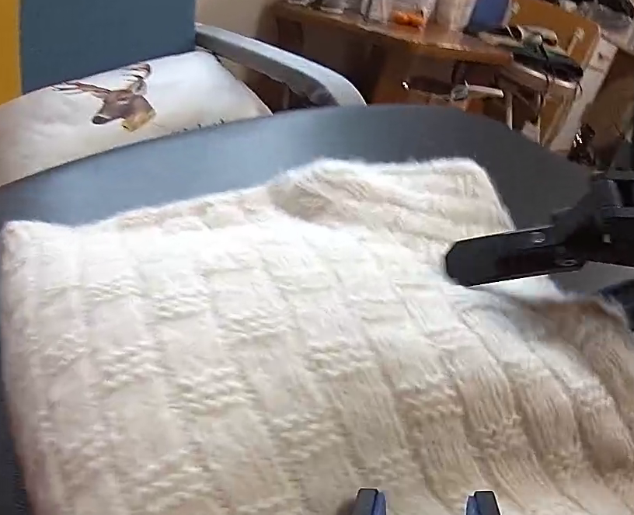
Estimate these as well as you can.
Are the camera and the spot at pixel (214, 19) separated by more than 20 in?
yep
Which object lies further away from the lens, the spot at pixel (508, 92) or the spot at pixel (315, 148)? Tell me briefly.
the spot at pixel (508, 92)
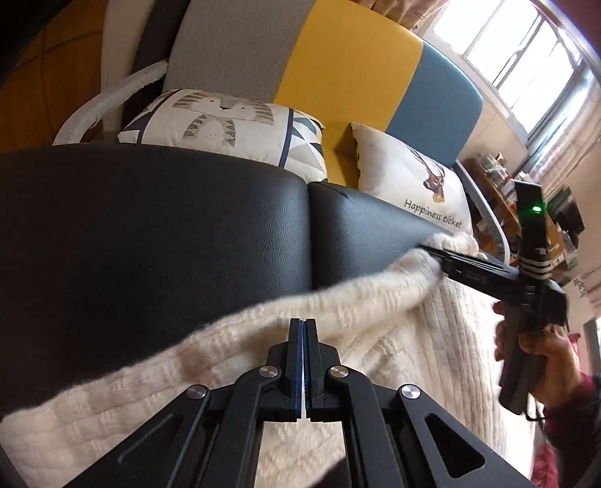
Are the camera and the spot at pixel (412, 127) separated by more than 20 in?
yep
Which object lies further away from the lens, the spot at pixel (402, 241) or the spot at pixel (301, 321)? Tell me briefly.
the spot at pixel (402, 241)
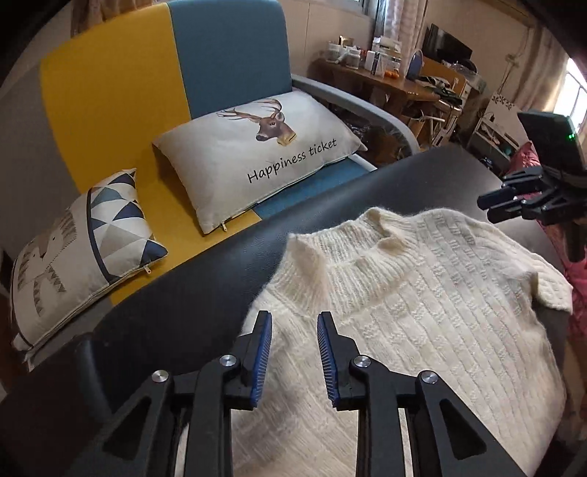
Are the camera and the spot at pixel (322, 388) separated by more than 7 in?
nope
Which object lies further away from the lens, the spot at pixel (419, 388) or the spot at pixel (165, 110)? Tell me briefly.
the spot at pixel (165, 110)
